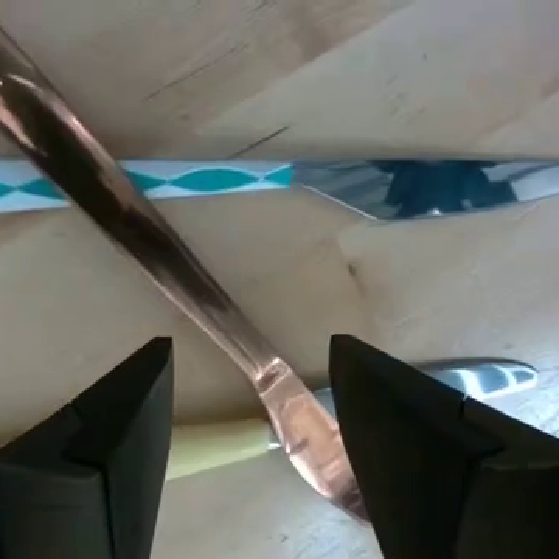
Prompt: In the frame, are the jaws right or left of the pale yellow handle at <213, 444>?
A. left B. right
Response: B. right

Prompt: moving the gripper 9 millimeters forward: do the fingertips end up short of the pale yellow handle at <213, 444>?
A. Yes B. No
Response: A. Yes

